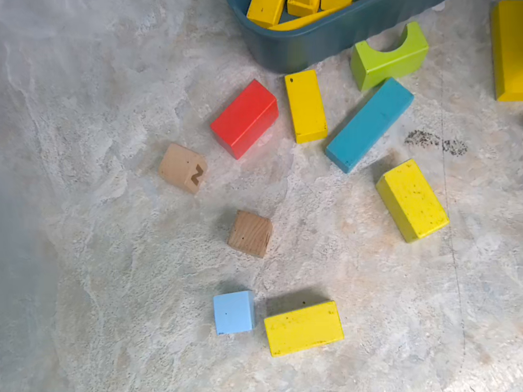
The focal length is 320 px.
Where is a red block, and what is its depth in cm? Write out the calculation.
Position in the image: (246, 120)
Opposite edges: (222, 144), (271, 93)
Apparent size = √((271 − 222)² + (144 − 93)²) = 71 px
True size ≈ 6.1 cm
Distance from the camera = focal length × true size ÷ apparent size = 320 × 6.1 ÷ 71 = 27.5 cm
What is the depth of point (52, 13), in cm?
34.7
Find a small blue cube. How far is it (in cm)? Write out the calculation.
Position in the image: (233, 307)
Opposite edges: (214, 314), (253, 310)
Apparent size = √((253 − 214)² + (314 − 310)²) = 39 px
True size ≈ 3.1 cm
Distance from the camera = focal length × true size ÷ apparent size = 320 × 3.1 ÷ 39 = 25.4 cm
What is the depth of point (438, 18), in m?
0.315
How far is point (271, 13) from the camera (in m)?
0.310
